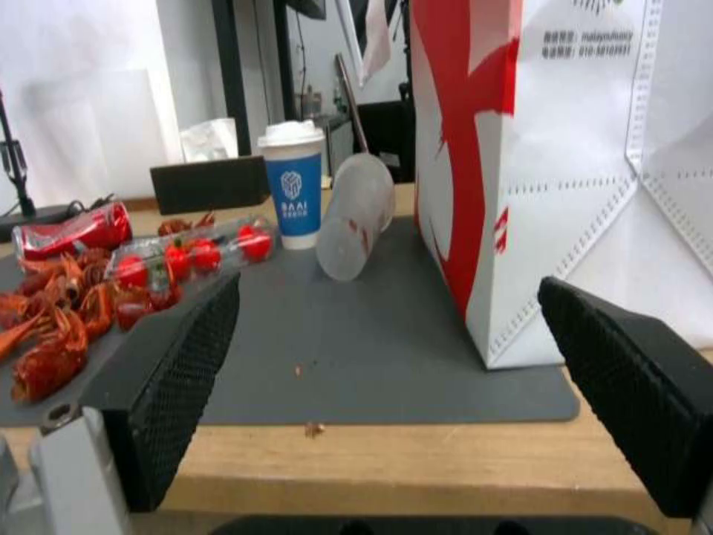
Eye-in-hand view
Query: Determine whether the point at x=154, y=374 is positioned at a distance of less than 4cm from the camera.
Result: no
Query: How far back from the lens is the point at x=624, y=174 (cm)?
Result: 22.2
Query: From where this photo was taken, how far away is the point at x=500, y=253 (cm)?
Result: 22.9
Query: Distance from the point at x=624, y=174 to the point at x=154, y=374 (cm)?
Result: 26.2
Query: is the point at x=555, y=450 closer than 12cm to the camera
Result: no
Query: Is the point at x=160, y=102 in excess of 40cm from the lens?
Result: yes
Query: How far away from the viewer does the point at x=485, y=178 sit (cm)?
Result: 23.2
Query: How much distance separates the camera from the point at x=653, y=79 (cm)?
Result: 21.0
